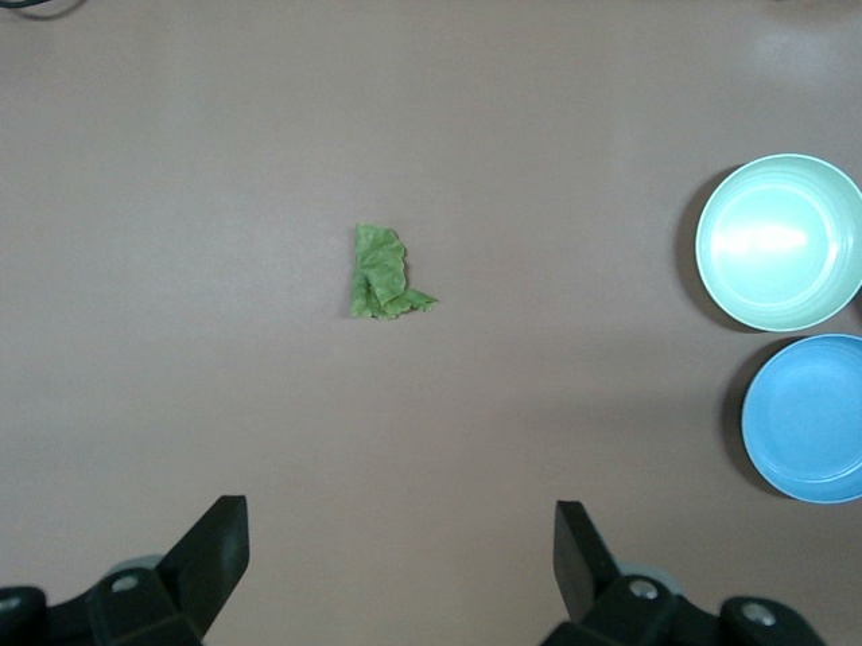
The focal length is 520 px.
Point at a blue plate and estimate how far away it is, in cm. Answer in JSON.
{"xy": [803, 400], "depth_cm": 60.5}
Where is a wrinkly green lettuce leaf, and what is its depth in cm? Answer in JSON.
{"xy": [381, 295], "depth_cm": 59.5}
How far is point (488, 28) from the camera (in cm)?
59.6
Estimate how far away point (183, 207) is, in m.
0.611
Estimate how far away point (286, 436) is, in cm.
62.3
